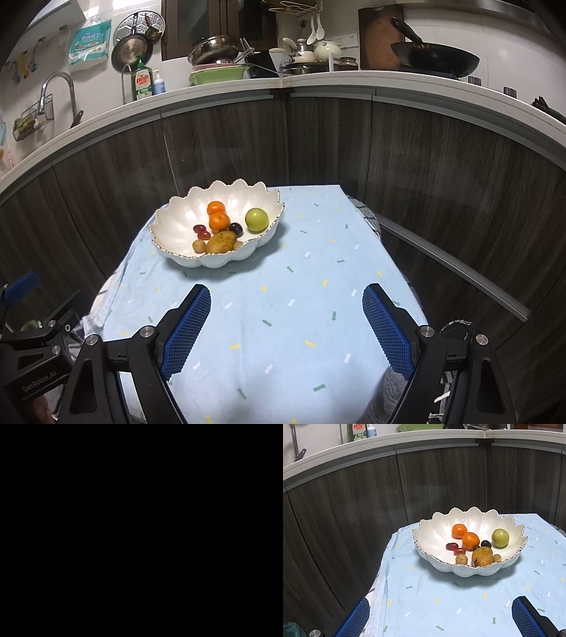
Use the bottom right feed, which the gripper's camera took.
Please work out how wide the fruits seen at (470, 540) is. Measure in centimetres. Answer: 4.5 cm
